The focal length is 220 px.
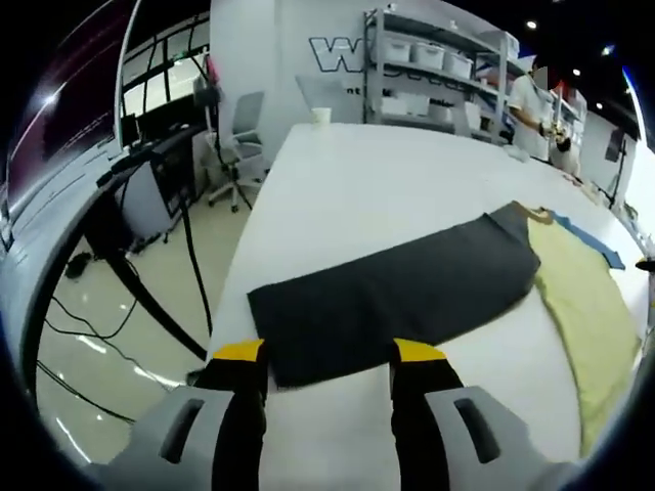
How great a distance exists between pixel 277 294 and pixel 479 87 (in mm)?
2591

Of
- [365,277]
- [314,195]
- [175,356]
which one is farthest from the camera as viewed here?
[175,356]

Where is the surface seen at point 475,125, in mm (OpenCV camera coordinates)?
(1623, -1354, 1786)

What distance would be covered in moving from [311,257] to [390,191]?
0.185m

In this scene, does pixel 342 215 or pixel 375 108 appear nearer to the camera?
pixel 342 215

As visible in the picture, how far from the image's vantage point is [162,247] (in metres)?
1.406

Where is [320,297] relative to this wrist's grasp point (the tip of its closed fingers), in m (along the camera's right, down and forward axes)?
(-0.007, -0.007, 0.052)

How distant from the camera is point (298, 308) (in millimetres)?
167

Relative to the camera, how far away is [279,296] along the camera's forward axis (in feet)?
0.580

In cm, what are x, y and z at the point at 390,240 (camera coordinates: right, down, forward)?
(6.5, -0.4, 23.4)

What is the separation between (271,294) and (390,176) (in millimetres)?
303

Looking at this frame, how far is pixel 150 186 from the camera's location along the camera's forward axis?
1.196 m

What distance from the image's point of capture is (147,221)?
1.362 meters

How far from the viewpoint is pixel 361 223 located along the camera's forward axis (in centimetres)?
26.0

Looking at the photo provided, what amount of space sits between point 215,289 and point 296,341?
120.3 cm

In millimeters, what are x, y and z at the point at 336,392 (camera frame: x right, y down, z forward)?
(3, 96, 118)

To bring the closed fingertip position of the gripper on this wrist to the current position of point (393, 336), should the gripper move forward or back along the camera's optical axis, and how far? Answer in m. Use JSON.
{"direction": "forward", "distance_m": 0.024}

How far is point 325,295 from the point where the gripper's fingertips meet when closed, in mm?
55

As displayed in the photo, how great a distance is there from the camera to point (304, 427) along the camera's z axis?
99 millimetres

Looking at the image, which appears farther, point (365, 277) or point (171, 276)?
point (171, 276)

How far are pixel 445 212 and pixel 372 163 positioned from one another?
206 millimetres

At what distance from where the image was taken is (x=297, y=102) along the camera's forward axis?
2002 millimetres

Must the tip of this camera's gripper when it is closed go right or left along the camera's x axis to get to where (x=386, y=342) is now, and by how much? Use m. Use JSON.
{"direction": "right", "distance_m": 0.042}

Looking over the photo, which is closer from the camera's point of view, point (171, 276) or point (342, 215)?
point (342, 215)

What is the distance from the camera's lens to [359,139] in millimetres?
599

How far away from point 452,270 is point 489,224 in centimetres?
13.8

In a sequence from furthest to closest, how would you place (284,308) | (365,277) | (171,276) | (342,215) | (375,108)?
(375,108)
(171,276)
(342,215)
(365,277)
(284,308)
